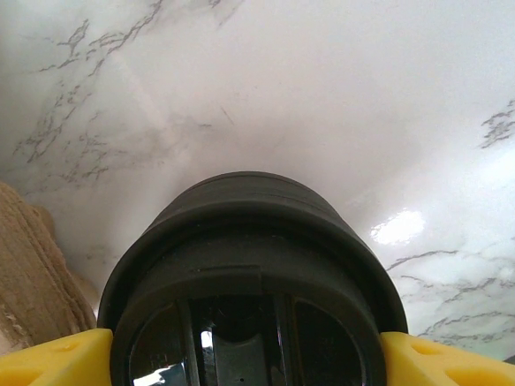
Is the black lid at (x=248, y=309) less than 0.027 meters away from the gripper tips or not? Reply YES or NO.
YES
